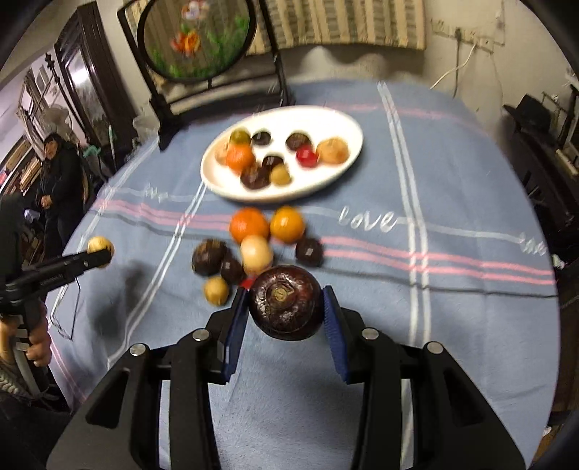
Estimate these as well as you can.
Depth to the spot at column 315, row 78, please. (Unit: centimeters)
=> 90 cm
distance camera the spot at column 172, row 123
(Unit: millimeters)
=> 507 mm
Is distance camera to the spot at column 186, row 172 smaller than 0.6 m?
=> yes
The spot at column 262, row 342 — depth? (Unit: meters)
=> 0.19 m
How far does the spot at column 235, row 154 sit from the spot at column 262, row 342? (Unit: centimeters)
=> 25 cm
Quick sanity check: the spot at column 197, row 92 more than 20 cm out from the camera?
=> yes
